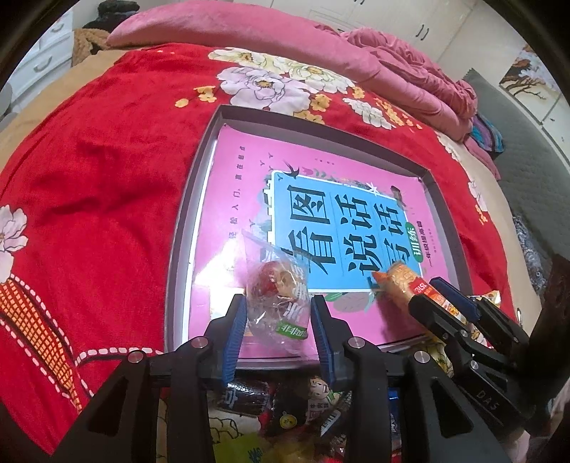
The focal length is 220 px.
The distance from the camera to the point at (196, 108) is 8.4 inches.
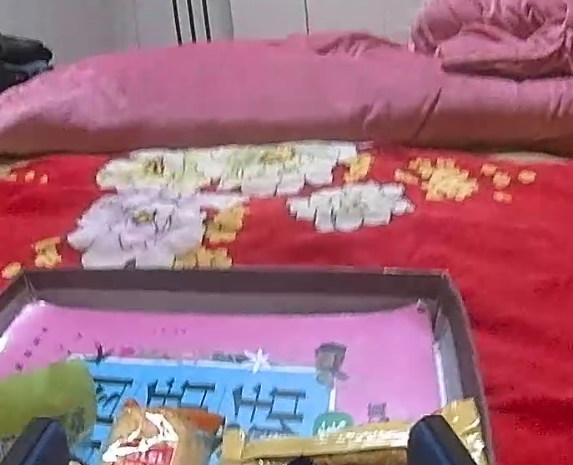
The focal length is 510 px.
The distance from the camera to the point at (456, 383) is 9.7 inches.
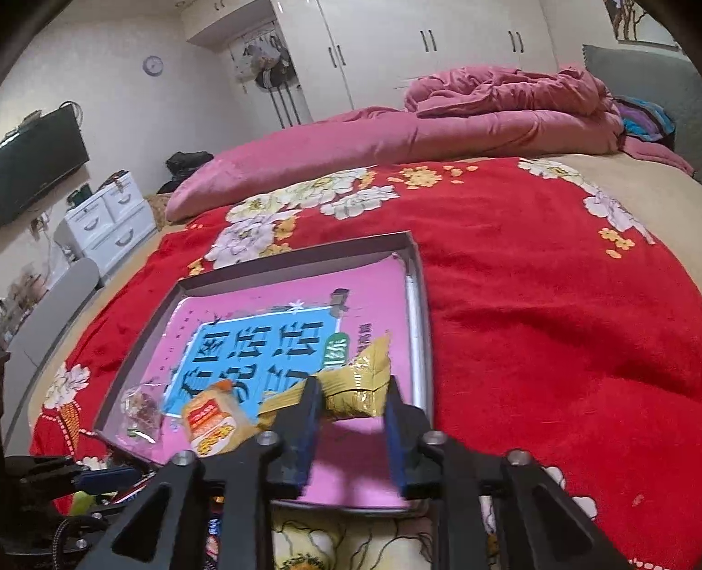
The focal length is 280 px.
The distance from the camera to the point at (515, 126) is 19.4 inches.
